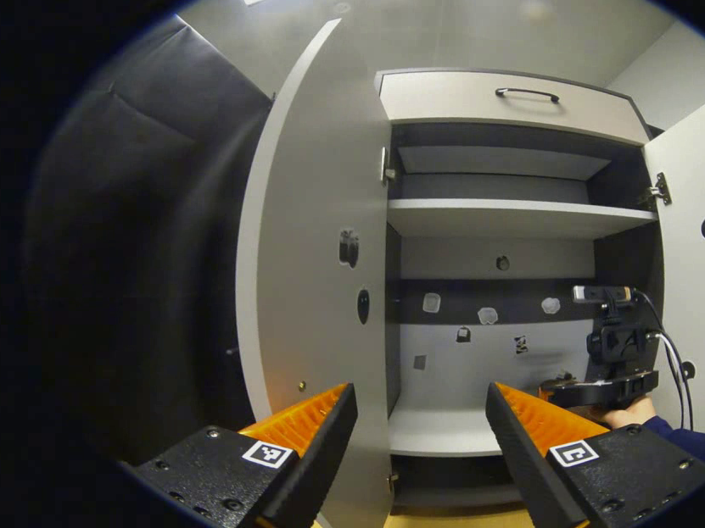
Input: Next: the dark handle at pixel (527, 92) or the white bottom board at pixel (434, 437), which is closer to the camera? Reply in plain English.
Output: The dark handle, I think.
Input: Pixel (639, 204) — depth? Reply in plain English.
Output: 0.252 m from the camera.
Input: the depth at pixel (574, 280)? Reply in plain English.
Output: 0.446 m or so.
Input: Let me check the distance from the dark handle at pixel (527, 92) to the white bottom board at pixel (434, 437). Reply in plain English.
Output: Straight line: 0.703 m.
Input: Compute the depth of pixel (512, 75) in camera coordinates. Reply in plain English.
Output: 0.304 m, roughly.
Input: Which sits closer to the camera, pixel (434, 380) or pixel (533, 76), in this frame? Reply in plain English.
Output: Closer: pixel (533, 76)
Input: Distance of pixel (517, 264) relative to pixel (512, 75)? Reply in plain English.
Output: Best guess: 0.449 m.
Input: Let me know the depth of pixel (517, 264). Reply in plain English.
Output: Roughly 0.505 m.
